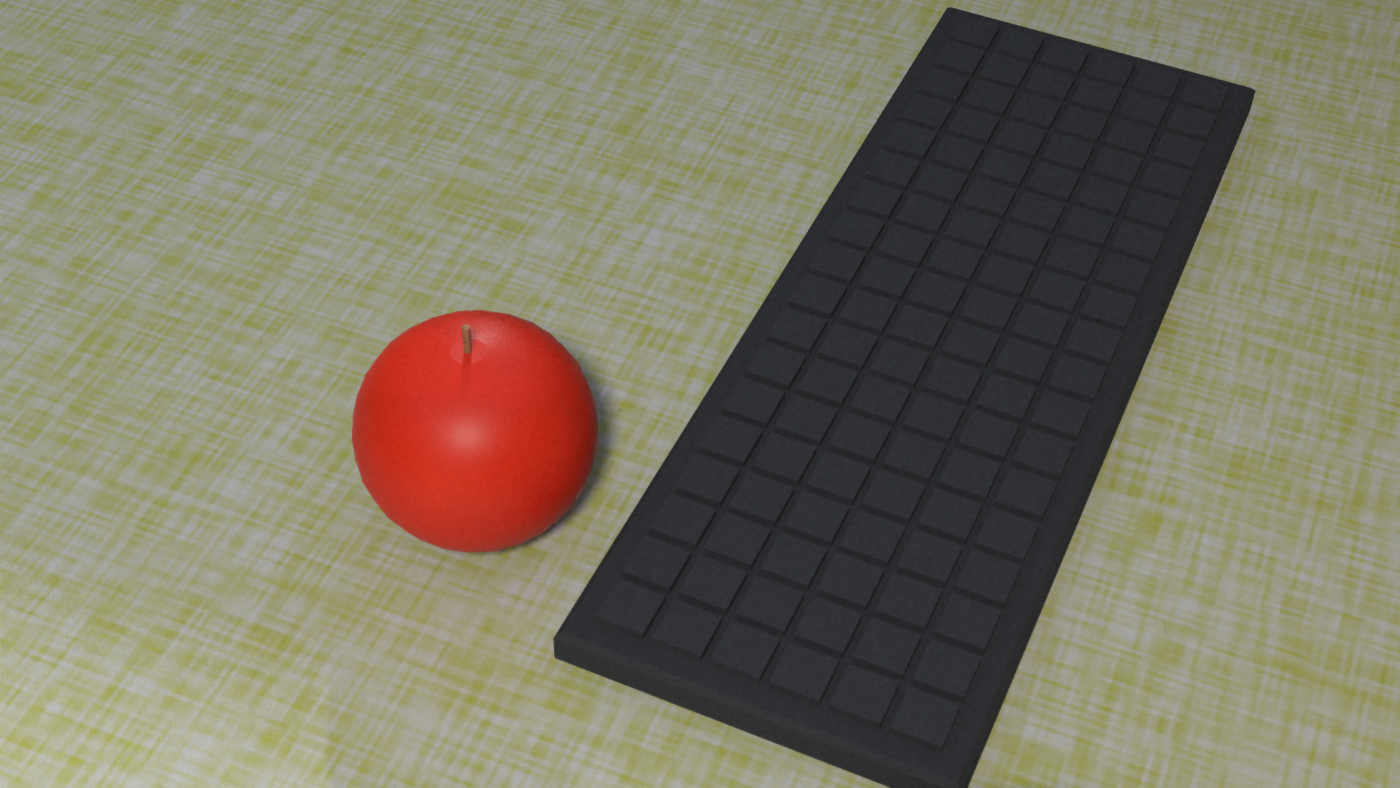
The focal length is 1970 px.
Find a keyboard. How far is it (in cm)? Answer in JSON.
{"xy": [918, 409], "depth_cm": 65.7}
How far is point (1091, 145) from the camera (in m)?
0.753
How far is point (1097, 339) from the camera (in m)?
0.681
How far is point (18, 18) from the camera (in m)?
0.827
